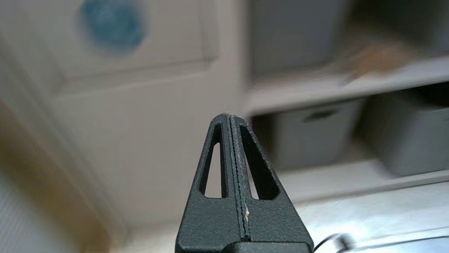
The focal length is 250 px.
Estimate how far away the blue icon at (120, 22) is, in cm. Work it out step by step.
Actual size ≈ 9.7 cm
Opposite edges: (83, 24), (143, 21)
Size in the image = sqrt((143 - 83)^2 + (24 - 21)^2) = 60 px
Distance from the camera = focal length * actual size / size in the image = 250 * 9.7 / 60 = 40.4 cm
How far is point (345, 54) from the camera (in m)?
0.674
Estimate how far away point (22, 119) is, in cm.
47.1
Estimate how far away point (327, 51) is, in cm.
61.4
